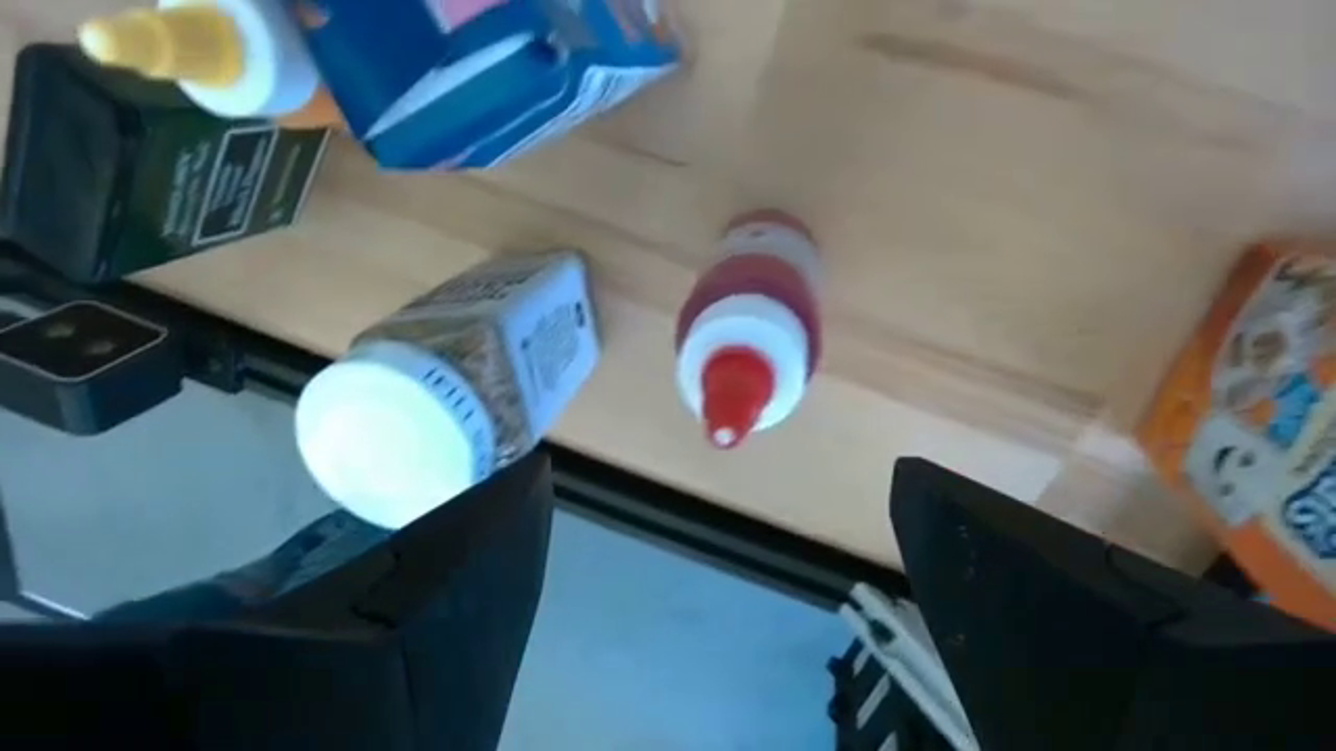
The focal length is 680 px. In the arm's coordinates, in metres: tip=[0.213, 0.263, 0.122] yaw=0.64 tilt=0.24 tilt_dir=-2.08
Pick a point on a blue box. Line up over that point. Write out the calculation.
Blue box: pixel (456, 92)
Where the gripper would land: (746, 414)
Offset right in the image ≈ -0.046 m
Offset up in the image ≈ 0.058 m
Image right, in the arm's axes = (cos(yaw), sin(yaw)) = (cos(0.64), sin(0.64)) = (0.802, 0.597)
Image up, in the arm's axes = (-sin(yaw), cos(yaw)) = (-0.597, 0.802)
Move = offset right × image right + offset up × image up = -0.046 × (0.802, 0.597) + 0.058 × (-0.597, 0.802) = (-0.072, 0.019) m
New position = tip + move = (0.213, 0.263) + (-0.072, 0.019) = (0.141, 0.282) m
Distance to move = √((-0.072)² + 0.019²) = 0.074 m
Lined up before moving (within 0.02 m)? 0.074 ≥ 0.02, so no
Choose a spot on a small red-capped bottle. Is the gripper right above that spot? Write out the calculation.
Small red-capped bottle: pixel (748, 322)
Where the gripper would land: (746, 414)
Offset right in the image ≈ -0.002 m
Offset up in the image ≈ 0.013 m
Image right, in the arm's axes = (cos(yaw), sin(yaw)) = (cos(0.64), sin(0.64)) = (0.802, 0.597)
Image up, in the arm's axes = (-sin(yaw), cos(yaw)) = (-0.597, 0.802)
Move = offset right × image right + offset up × image up = -0.002 × (0.802, 0.597) + 0.013 × (-0.597, 0.802) = (-0.009, 0.009) m
New position = tip + move = (0.213, 0.263) + (-0.009, 0.009) = (0.204, 0.272) m
Distance to move = √((-0.009)² + 0.009²) = 0.013 m
Lined up (within 0.02 m)? 0.013 < 0.02, so yes
